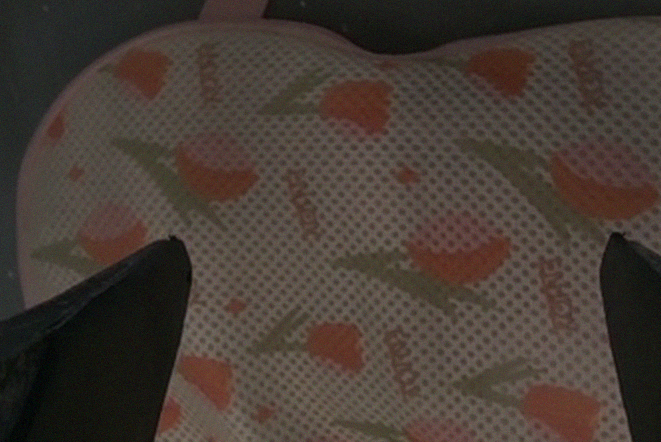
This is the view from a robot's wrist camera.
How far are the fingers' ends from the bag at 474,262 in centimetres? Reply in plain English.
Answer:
I'd put it at 8.1cm.
